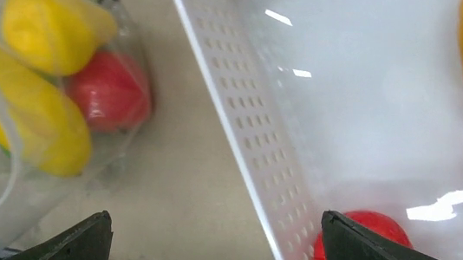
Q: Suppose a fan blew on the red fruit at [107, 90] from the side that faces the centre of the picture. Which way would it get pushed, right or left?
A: Left.
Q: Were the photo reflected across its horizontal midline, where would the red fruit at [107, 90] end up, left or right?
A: Left.
